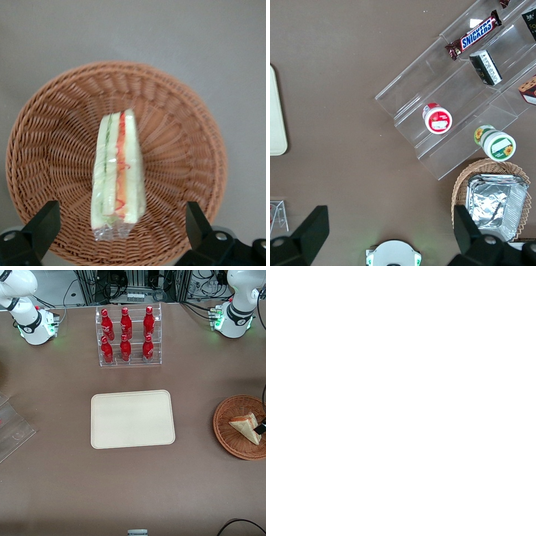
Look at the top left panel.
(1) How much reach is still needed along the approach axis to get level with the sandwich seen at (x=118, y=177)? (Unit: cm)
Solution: The sandwich seen at (x=118, y=177): 7.0 centimetres.
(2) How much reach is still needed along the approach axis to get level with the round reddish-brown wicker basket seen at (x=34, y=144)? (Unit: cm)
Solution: The round reddish-brown wicker basket seen at (x=34, y=144): 14.5 centimetres.
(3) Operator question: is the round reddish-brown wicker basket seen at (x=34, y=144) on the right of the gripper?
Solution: Nope
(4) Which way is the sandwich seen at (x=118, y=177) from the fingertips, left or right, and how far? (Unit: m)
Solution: Something like 0.012 metres to the left.
